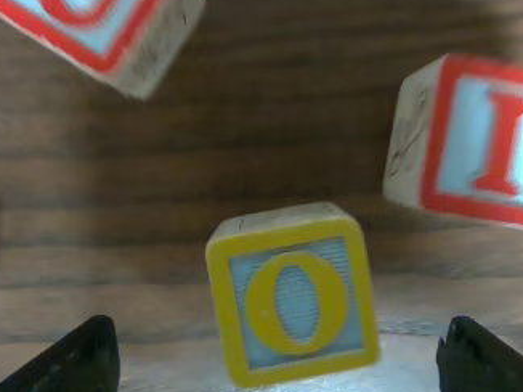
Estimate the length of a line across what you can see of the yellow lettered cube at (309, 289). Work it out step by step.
Actual span ~ 3.0 cm
Opposite edges: (215, 307), (369, 279)
Apparent span = sqrt((369 - 215)**2 + (307 - 279)**2) = 157 px
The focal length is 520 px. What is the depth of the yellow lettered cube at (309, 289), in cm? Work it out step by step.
Distance from the camera = focal length * actual span / apparent span = 520 * 3.0 / 157 = 9.9 cm
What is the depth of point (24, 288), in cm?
12.8
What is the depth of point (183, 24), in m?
0.119
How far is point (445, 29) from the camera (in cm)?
12.9
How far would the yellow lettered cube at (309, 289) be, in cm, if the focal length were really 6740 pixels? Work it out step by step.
Distance from the camera = focal length * actual span / apparent span = 6740 * 3.0 / 157 = 128.8 cm
